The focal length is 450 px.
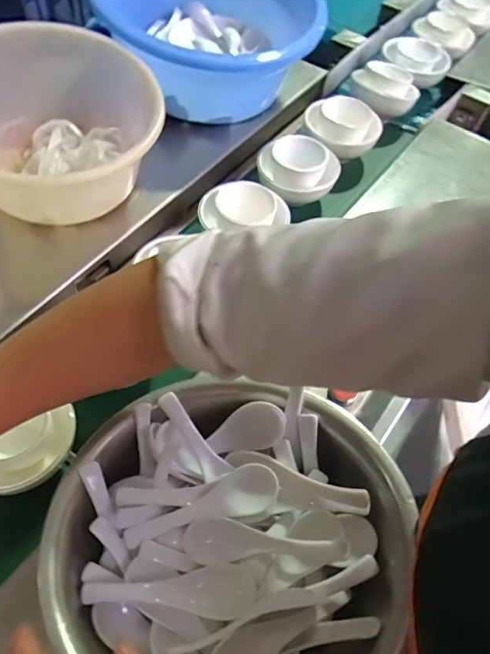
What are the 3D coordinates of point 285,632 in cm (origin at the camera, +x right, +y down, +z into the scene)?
(2.8, 21.4, 28.6)

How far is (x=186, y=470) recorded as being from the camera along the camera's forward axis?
35.1cm

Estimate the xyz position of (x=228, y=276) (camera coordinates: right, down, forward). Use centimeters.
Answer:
(-1.0, -2.5, 24.7)

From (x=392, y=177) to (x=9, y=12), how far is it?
130.6 cm

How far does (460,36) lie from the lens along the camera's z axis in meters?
0.890

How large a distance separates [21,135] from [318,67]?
490mm

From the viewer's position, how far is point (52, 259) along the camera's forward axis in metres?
0.671

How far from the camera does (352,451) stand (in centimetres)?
34.1

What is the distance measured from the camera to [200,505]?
0.320 m

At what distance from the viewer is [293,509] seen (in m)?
0.329

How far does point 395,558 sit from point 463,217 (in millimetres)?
234

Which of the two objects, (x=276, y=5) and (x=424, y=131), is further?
(x=276, y=5)

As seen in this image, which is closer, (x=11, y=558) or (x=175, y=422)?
(x=175, y=422)

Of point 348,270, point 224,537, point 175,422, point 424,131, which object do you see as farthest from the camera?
point 424,131

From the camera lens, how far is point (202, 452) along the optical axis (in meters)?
0.352

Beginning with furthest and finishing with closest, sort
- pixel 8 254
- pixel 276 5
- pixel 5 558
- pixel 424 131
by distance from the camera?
pixel 276 5
pixel 424 131
pixel 8 254
pixel 5 558

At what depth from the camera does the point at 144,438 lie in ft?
1.130

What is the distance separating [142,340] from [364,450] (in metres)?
0.187

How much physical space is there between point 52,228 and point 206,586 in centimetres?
46.8

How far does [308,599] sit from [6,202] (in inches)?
20.30

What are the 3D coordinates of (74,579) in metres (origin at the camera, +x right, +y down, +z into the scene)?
(-0.118, 0.175, 0.280)

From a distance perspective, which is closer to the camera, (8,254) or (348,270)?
(348,270)

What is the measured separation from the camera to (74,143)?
24.10 inches
